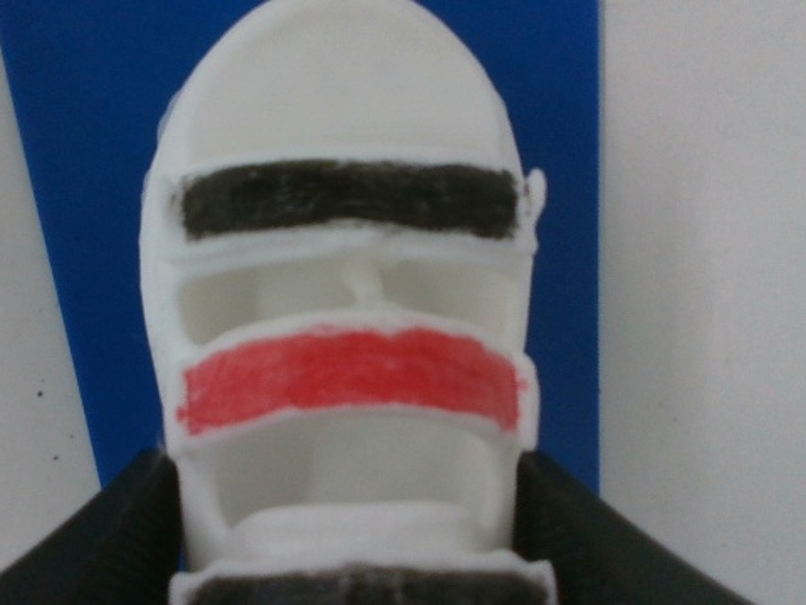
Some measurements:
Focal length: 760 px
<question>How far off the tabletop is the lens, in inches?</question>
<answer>6.0</answer>
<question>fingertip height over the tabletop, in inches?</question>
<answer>1.9</answer>
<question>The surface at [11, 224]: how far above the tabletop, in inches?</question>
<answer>0.0</answer>
